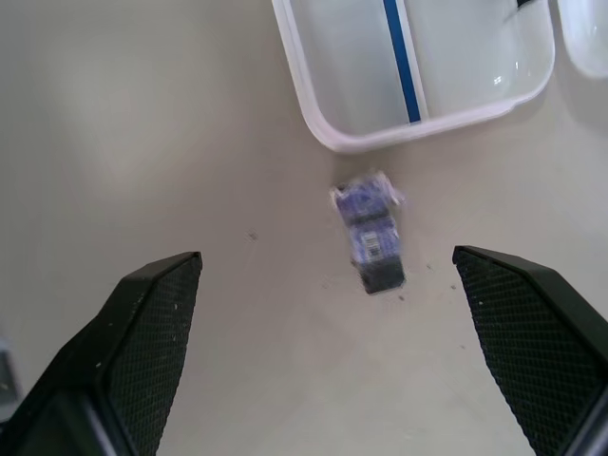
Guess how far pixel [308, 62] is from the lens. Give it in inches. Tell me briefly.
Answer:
Depth: 4.7 inches.
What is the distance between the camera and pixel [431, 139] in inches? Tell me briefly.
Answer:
Close to 5.0 inches.
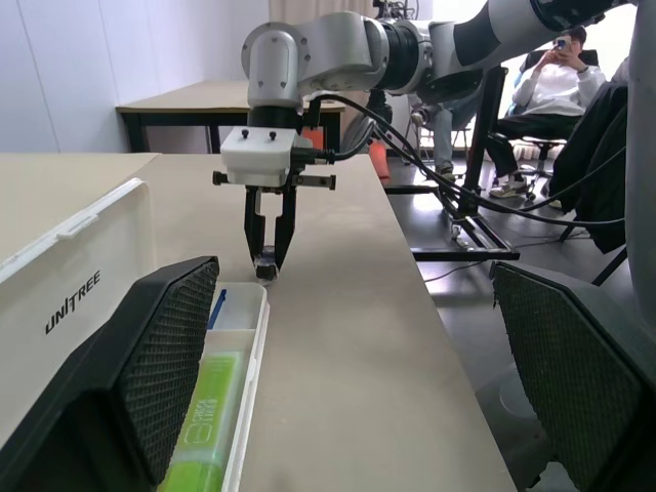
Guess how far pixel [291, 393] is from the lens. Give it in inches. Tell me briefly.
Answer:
Depth: 10.3 inches.
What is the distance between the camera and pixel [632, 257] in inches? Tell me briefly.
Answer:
Close to 12.3 inches.
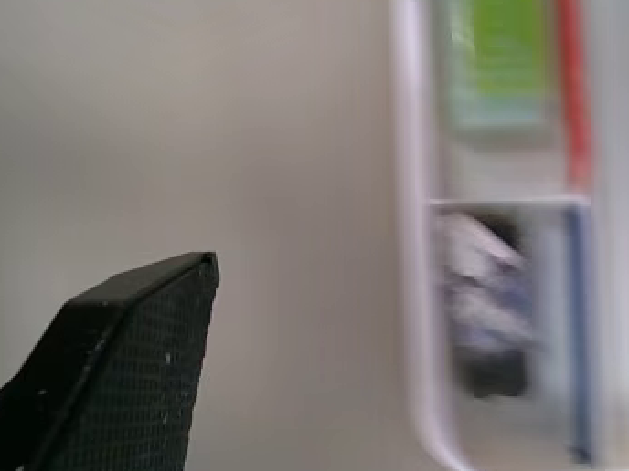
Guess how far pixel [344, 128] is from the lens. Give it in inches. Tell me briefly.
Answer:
Depth: 6.3 inches.
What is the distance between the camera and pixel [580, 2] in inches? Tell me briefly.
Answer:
Close to 6.2 inches.
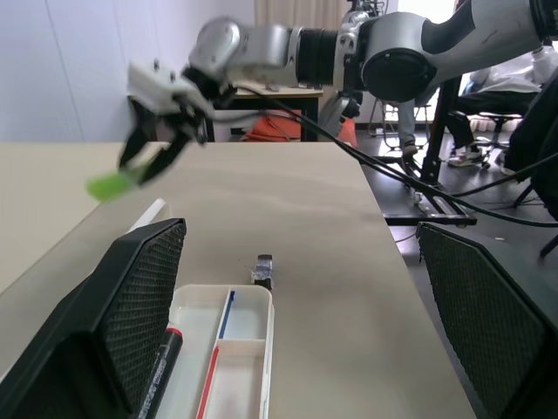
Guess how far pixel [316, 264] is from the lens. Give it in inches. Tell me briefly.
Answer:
Depth: 14.4 inches.
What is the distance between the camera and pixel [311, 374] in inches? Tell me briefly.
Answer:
Close to 9.9 inches.
